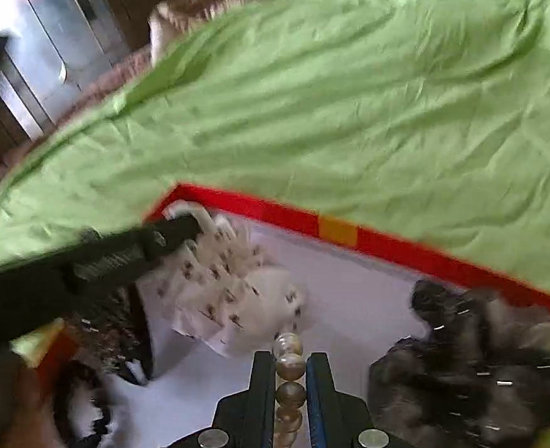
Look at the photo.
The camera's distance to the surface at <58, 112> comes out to 84.1 centimetres.
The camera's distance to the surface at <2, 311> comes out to 7.8 centimetres.
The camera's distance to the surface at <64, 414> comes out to 19.6 centimetres.
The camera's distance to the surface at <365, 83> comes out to 35.2 centimetres.
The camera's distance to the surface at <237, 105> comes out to 37.7 centimetres.
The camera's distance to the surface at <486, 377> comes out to 12.2 centimetres.
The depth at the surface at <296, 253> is 24.1 centimetres.
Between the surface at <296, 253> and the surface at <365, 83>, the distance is 20.6 centimetres.
